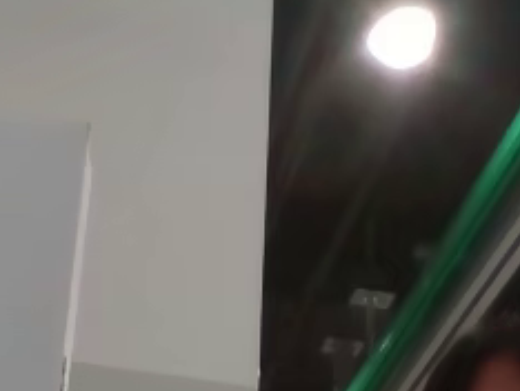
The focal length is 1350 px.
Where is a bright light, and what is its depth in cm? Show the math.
Location: (403, 34)
Opposite edges: (367, 38), (434, 38)
Apparent span = 434 − 367 = 67 px
True span ≈ 18.1 cm
Depth = focal length × true span / apparent span = 1350 × 18.1 / 67 = 364.7 cm
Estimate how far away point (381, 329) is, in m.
5.184
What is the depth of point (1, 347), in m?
0.896
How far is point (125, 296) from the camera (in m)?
2.161
